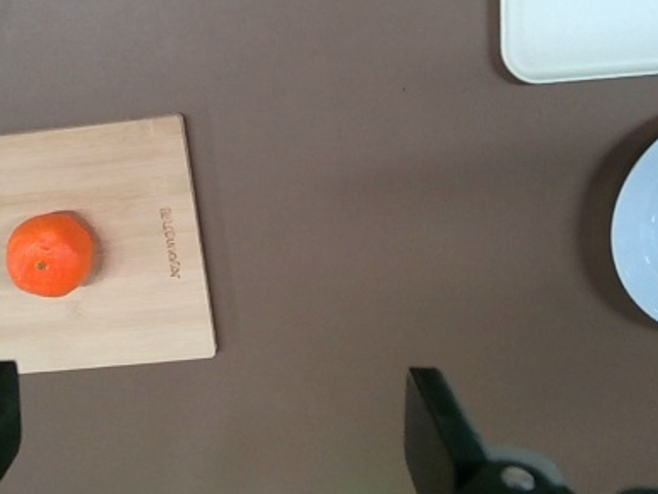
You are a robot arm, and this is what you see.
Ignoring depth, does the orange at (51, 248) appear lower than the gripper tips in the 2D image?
no
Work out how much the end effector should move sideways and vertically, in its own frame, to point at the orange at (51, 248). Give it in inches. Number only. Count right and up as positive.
-6, -2
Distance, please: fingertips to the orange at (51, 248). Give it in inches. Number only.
17
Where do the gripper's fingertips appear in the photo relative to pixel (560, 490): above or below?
above
